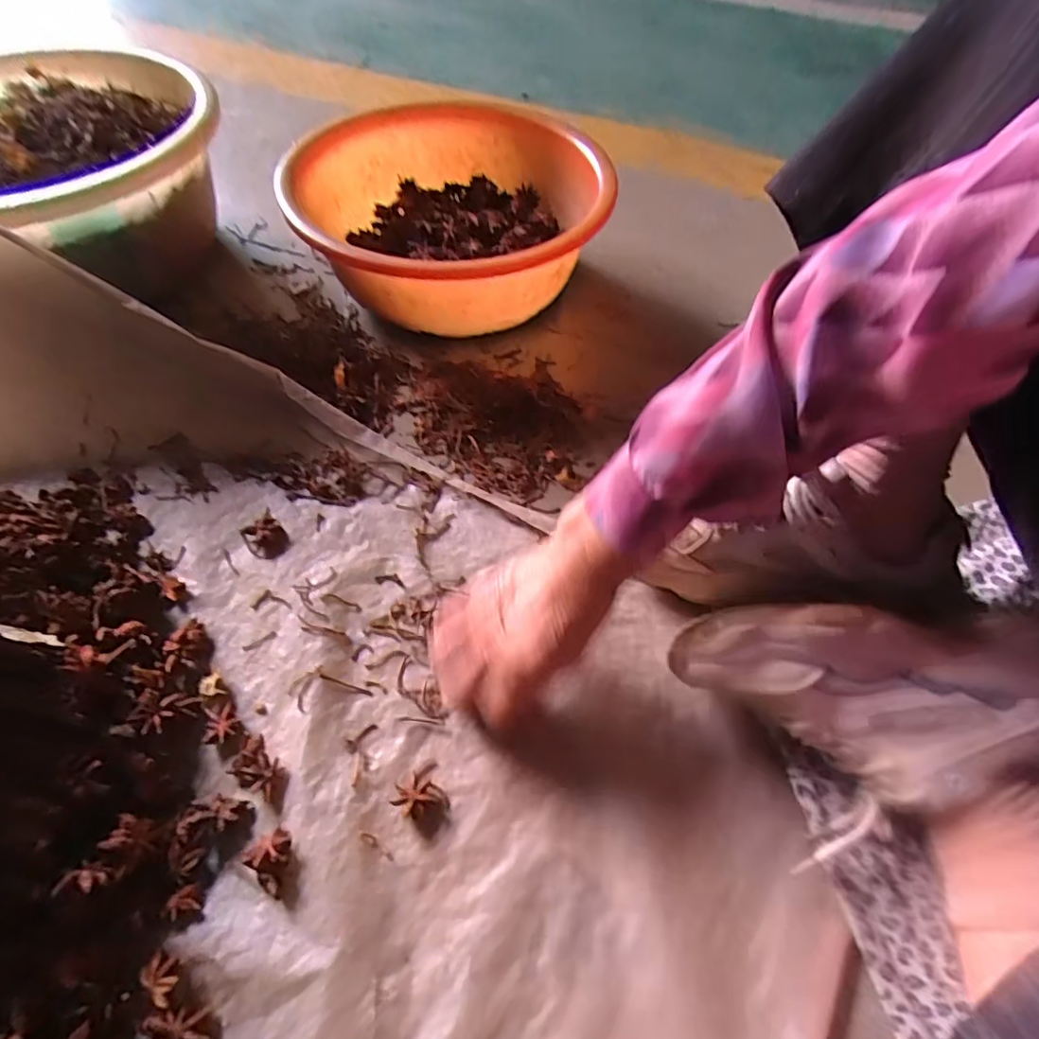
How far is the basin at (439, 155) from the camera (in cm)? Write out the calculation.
Edges: (276, 200), (616, 200)
True size ≈ 37.7 cm
Apparent size = 616 - 276 = 340 px
Focal length ≈ 570 px
Distance from the camera = focal length * true size / apparent size = 570 * 37.7 / 340 = 63.2 cm
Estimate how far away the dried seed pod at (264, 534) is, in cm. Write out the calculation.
Edges: (253, 520), (281, 555)
True size ≈ 3.6 cm
Apparent size = sqrt((281 - 253)^2 + (555 - 520)^2) = 45 px
Distance from the camera = focal length * true size / apparent size = 570 * 3.6 / 45 = 45.6 cm
